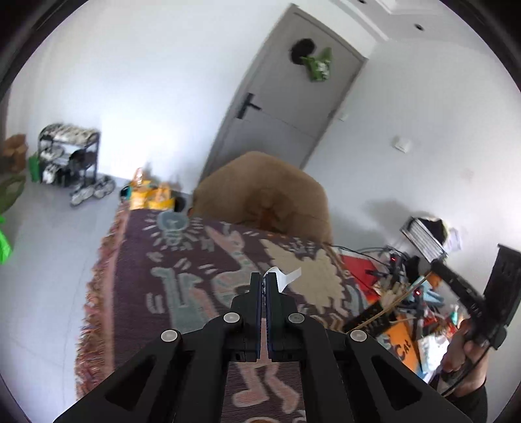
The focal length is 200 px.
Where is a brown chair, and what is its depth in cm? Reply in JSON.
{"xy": [264, 192], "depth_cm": 76.0}
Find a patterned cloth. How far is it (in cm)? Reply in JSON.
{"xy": [182, 260], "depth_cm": 38.0}
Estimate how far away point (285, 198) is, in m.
0.78
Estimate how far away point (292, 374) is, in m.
0.28
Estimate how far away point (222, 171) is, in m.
0.70
